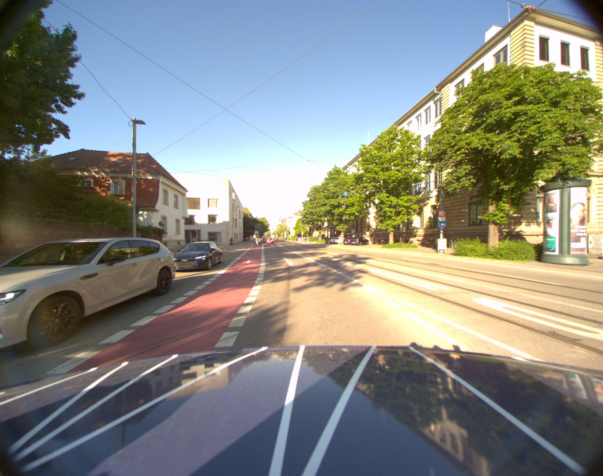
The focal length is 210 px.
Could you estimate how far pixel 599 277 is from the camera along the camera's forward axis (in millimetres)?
8779

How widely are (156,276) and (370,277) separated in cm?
718

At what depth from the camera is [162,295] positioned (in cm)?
605

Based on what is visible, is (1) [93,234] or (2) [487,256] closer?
(1) [93,234]

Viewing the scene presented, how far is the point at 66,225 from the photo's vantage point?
10.8m

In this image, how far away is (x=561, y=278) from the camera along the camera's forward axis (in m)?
8.27

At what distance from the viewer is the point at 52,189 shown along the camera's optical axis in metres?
11.6

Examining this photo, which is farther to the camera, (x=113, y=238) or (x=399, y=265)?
(x=113, y=238)

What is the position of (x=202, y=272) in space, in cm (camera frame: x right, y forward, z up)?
(-509, 1079, -163)

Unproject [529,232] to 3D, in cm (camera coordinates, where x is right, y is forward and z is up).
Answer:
(1829, 1706, 61)

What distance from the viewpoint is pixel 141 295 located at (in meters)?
5.15

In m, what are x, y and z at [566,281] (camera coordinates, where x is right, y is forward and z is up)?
(9.66, 7.76, -1.50)

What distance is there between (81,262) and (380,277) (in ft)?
29.7

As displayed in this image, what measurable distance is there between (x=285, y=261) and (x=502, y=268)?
39.3ft

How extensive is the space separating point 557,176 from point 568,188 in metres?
0.97

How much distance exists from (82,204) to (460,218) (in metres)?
32.6

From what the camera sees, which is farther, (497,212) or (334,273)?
(497,212)

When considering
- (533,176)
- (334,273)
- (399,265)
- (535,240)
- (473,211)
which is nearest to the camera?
(334,273)

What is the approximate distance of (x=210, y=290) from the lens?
7.10m

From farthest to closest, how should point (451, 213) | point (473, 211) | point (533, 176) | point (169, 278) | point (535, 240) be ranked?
point (473, 211) > point (451, 213) > point (535, 240) > point (533, 176) > point (169, 278)

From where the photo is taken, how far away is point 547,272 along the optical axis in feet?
32.3

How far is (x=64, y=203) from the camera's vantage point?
11542mm

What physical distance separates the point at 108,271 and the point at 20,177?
14214 mm
